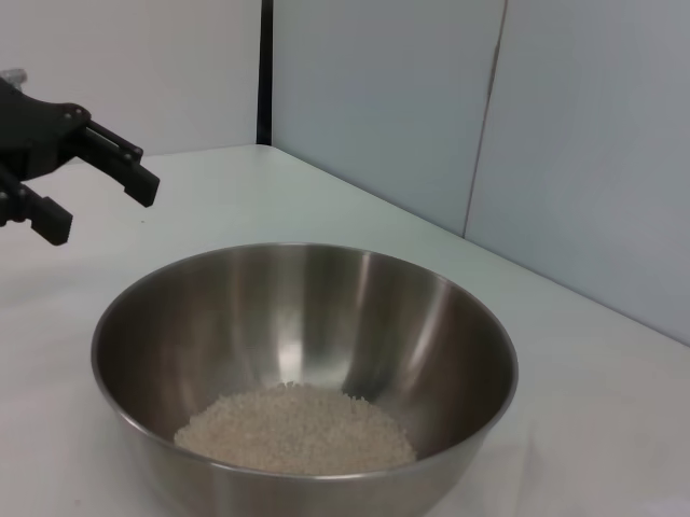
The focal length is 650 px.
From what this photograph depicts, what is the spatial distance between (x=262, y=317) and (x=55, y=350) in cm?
14.7

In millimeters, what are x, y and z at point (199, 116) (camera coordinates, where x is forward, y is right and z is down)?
(873, -203, -191)

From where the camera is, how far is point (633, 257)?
0.568 m

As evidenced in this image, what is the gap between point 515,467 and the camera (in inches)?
15.59

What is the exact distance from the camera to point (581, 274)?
0.611 metres

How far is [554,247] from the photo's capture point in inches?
24.61

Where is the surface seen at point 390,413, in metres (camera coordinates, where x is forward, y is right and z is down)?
(0.425, 0.025, 0.100)

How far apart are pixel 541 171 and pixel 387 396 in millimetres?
298

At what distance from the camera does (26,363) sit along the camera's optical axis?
440 mm

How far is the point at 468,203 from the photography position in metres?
0.692

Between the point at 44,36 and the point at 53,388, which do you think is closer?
the point at 53,388

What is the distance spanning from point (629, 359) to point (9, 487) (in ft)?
1.437

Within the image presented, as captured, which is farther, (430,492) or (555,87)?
(555,87)

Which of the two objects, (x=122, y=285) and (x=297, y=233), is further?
(x=297, y=233)

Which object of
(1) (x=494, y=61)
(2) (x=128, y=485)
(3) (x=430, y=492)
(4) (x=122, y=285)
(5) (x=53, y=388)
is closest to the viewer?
(3) (x=430, y=492)

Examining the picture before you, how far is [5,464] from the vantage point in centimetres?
35.8

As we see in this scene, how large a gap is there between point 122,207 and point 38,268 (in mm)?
152

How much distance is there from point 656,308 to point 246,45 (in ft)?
1.967

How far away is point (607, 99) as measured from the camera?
55.0cm

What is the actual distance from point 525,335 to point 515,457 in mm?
152

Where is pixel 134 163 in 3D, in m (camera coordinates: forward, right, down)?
(0.446, -0.148, -0.066)

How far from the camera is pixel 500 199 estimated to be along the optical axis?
2.163ft

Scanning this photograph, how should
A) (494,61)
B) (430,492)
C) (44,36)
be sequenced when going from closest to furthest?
(430,492)
(494,61)
(44,36)
